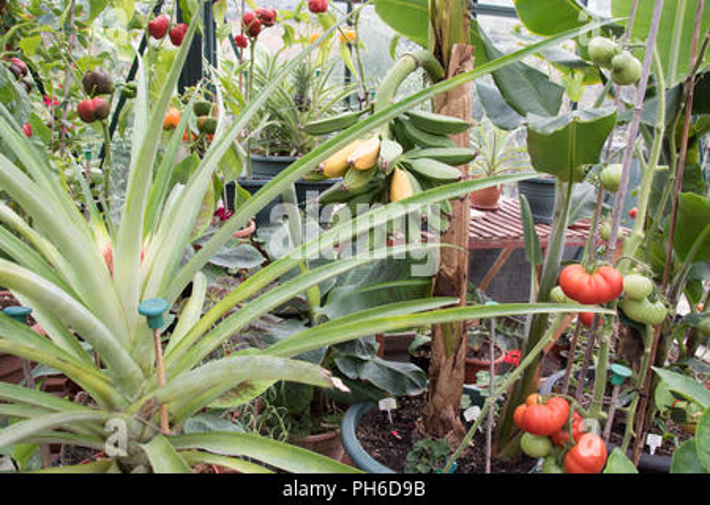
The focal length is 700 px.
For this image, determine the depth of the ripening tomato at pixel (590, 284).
The image puts the ripening tomato at pixel (590, 284) at a depth of 3.4 feet.
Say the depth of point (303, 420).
Measured from the camera, point (303, 420) is 5.4 feet away.
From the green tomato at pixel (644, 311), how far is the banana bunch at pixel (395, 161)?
The 3D distance between the green tomato at pixel (644, 311) and the banana bunch at pixel (395, 161) comes to 1.5 feet.
